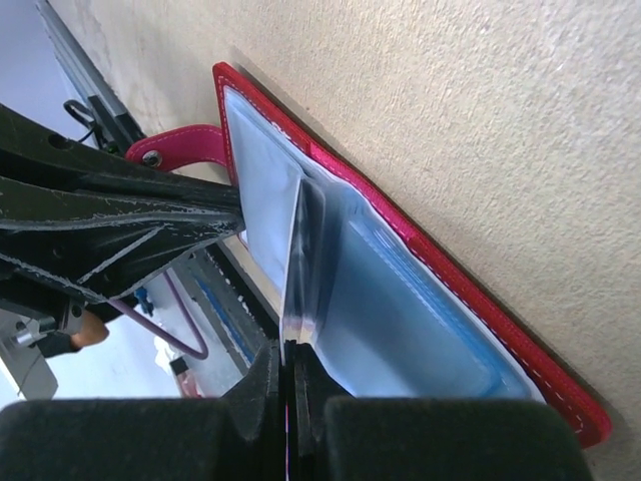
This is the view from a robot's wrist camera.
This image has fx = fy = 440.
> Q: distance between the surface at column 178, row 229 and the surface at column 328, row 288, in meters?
0.078
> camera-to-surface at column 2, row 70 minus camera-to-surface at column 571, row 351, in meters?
0.455
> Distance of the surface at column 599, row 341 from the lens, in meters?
0.087
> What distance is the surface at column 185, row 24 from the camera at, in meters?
0.187
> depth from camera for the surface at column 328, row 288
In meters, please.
0.154
